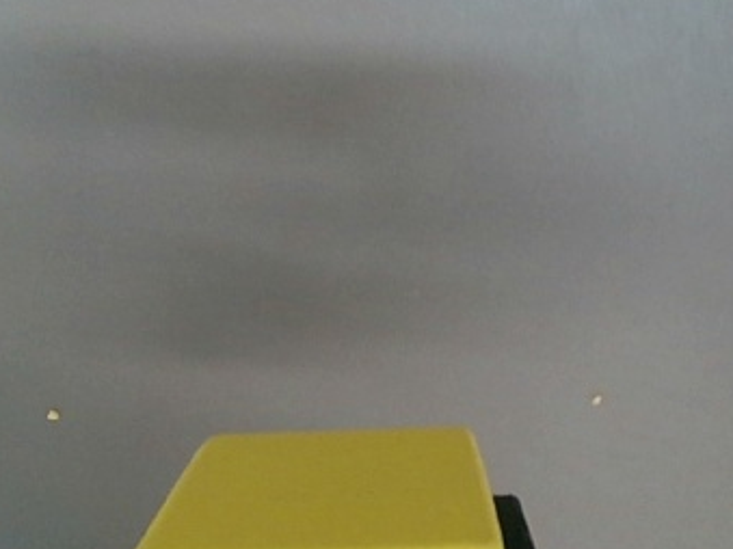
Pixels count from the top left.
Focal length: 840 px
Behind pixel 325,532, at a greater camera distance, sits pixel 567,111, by two hundred fifteen millimetres.
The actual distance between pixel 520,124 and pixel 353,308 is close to one hundred five millimetres.
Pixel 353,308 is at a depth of three hundred sixty-four millimetres.
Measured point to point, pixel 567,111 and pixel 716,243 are eighty-two millimetres apart.
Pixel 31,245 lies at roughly three hundred seventy-five millimetres from the camera.
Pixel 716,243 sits three hundred thirty-seven millimetres from the camera.
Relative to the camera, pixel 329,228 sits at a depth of three hundred fifty-six millimetres.
